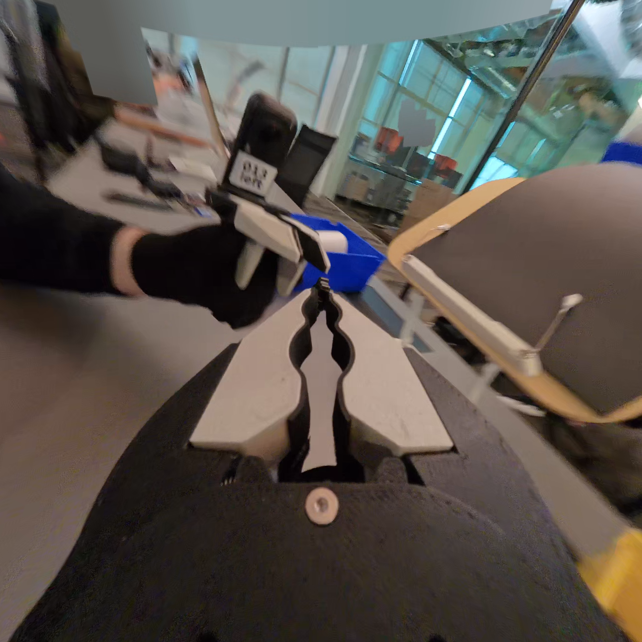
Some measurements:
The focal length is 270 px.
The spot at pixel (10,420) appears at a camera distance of 8.9 inches.
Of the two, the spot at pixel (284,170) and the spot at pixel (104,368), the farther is the spot at pixel (284,170).
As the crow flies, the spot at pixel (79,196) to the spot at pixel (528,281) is 33.9 inches.
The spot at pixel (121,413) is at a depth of 10.2 inches.
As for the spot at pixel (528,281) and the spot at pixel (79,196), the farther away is the spot at pixel (79,196).
